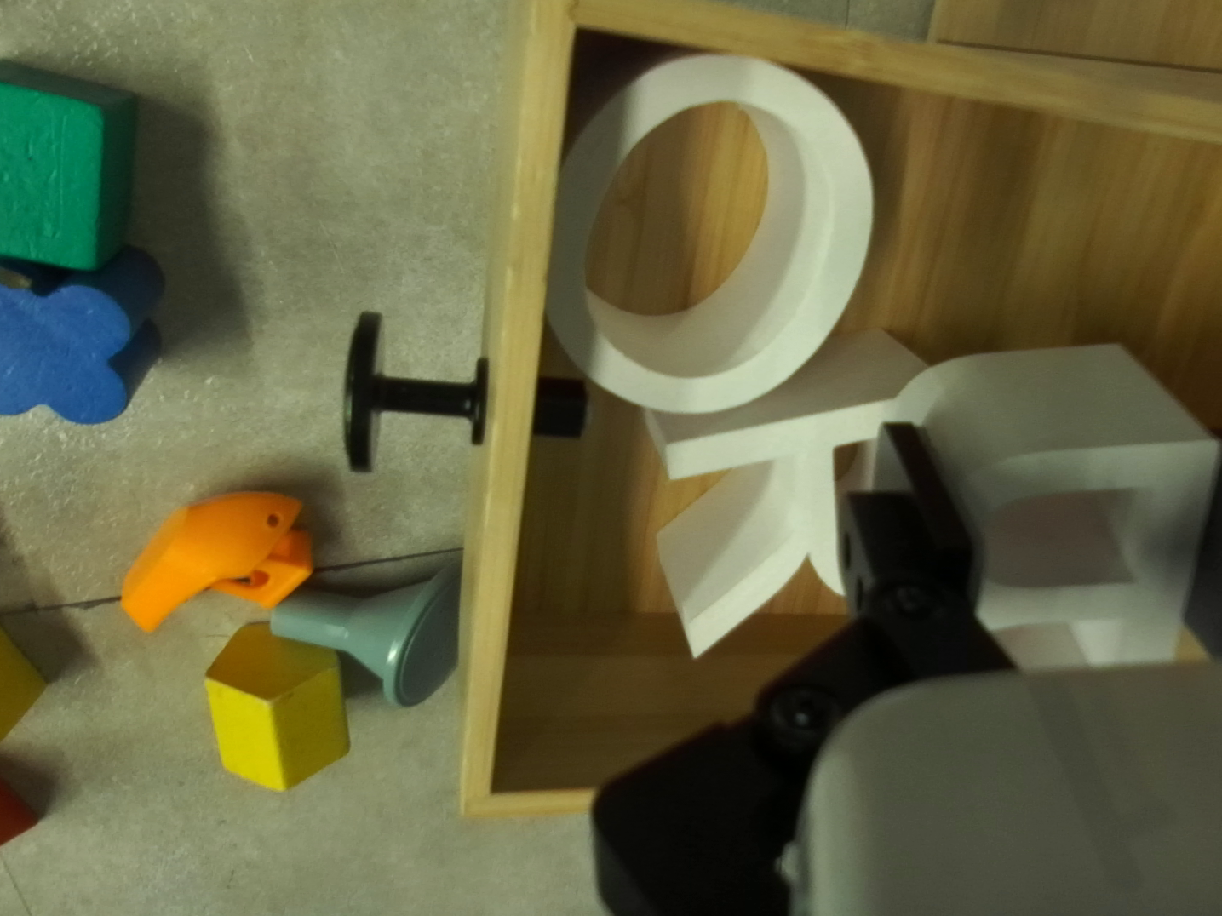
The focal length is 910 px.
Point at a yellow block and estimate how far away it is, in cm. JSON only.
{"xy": [272, 674], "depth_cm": 29.4}
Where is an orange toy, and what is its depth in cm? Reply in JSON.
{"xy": [226, 546], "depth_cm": 27.1}
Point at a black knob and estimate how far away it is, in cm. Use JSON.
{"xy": [374, 393], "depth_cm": 16.4}
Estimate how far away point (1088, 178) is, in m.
0.221
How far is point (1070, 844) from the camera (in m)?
0.067
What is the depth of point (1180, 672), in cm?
8.2
